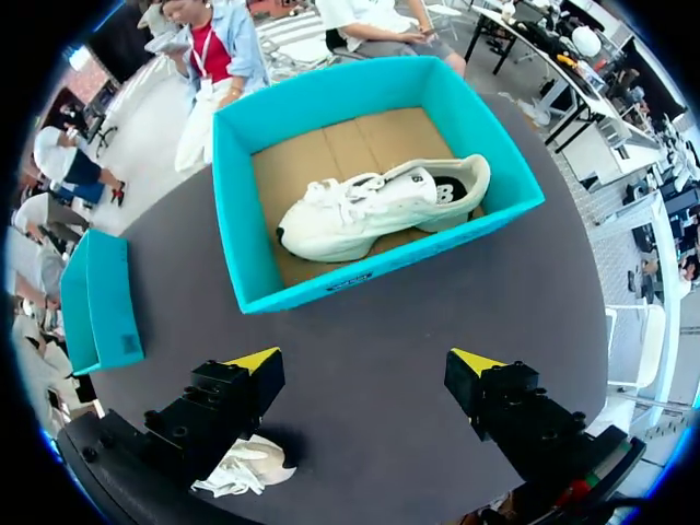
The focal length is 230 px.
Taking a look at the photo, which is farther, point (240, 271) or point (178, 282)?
point (178, 282)

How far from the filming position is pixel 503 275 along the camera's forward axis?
1.128 ft

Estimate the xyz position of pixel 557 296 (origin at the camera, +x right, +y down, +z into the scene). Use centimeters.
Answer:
(38.2, 5.6, 34.1)

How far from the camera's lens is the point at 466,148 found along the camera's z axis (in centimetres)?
32.4

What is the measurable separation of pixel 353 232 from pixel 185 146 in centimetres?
103.3

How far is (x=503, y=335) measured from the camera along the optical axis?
1.086ft

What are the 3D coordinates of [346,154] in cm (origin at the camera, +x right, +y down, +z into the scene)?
(-3.4, -19.6, 36.0)

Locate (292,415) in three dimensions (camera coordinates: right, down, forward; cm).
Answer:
(-12.0, 23.9, 30.8)

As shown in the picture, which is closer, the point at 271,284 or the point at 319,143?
the point at 271,284

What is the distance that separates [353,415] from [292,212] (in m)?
0.314

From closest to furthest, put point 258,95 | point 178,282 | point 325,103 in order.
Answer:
point 258,95 → point 325,103 → point 178,282

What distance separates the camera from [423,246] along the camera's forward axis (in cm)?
20.6

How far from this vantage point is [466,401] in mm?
82

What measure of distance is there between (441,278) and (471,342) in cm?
11.8

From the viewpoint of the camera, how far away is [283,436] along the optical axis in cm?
30.2

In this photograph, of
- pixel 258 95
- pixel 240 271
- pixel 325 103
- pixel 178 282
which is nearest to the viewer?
pixel 240 271

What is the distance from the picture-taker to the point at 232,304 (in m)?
0.329

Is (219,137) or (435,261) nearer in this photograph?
(219,137)

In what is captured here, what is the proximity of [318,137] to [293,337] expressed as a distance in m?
0.345

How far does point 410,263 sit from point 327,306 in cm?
13.6

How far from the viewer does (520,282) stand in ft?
1.125

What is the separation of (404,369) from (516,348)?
21.0cm

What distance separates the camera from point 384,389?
31.8 centimetres
